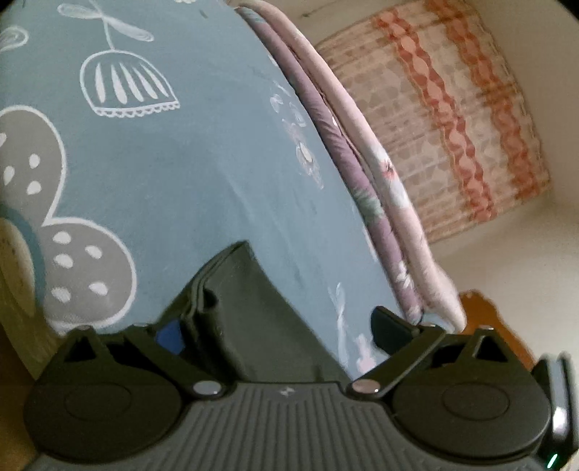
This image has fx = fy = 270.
Relative to the camera, the surface at 446,50 is deeper than the surface at 239,169 by 1.48 m.
Relative to the camera, the surface at 443,87 is deeper than the surface at 401,333 by 1.80 m.
Relative to the camera, the surface at 426,196 is deeper than the surface at 366,293 by 1.82 m.
The surface at 518,238 sits 1.98 m from the camera.
From the surface at 443,87 to the surface at 401,333 it is 2.75 m.
The distance from the surface at 518,238 to the surface at 239,169 is 2.96 m.
